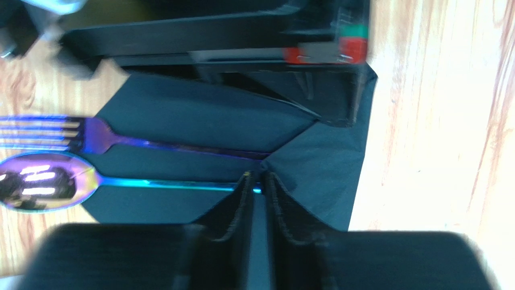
To tow the fork located at (58, 133) further from the centre of the photo, which side of it should the rope be tied to, left or right?
Options: right | left
left
If the spoon located at (49, 180) slid straight toward the gripper, which way would it move across this image, right or left?
Options: left | right
right
